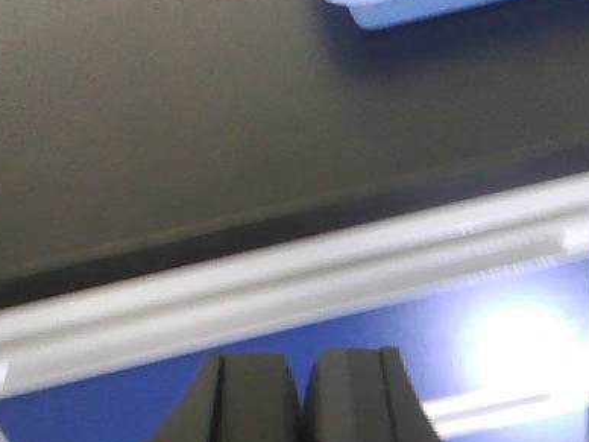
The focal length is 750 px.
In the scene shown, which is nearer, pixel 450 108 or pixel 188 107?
pixel 450 108

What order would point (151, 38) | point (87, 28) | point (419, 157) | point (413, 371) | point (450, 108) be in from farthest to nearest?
point (87, 28), point (151, 38), point (413, 371), point (450, 108), point (419, 157)

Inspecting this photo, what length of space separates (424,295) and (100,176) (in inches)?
7.83

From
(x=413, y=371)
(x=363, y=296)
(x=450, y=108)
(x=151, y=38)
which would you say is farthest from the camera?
(x=151, y=38)

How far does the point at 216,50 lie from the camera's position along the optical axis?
1.686ft

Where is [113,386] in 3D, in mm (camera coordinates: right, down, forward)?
(-110, 100, 454)

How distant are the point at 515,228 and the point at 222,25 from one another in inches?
10.47

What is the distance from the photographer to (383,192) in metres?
0.359

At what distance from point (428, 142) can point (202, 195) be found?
0.119 metres

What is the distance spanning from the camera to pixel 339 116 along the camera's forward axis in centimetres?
41.5

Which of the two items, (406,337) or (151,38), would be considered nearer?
(406,337)

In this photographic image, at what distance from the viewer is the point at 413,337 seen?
0.463m

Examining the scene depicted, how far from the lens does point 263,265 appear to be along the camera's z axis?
1.277ft

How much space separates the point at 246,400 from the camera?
0.338 ft

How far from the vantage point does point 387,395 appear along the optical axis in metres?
0.102

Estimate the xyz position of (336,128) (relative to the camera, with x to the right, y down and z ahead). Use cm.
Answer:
(2.3, -5.1, 40.6)

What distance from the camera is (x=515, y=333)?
1.553ft

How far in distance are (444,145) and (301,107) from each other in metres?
0.095

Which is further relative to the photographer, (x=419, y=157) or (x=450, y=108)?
(x=450, y=108)

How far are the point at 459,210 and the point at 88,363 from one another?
9.09 inches

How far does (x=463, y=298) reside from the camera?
0.447m

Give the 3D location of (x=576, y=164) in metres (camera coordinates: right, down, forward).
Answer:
(0.139, -0.028, 0.365)

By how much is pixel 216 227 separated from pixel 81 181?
99 mm
